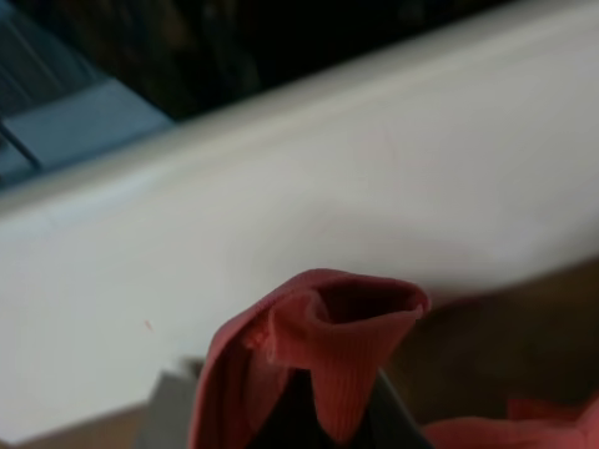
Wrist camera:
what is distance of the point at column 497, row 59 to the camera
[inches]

14.0 inches

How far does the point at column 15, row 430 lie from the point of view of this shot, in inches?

26.4 inches

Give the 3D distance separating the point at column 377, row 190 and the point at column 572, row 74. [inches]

8.8 inches

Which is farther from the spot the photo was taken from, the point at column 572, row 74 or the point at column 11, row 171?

The point at column 11, row 171

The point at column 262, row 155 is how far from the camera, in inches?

15.7 inches

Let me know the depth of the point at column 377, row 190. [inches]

17.2 inches

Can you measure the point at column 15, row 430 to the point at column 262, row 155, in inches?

24.5 inches

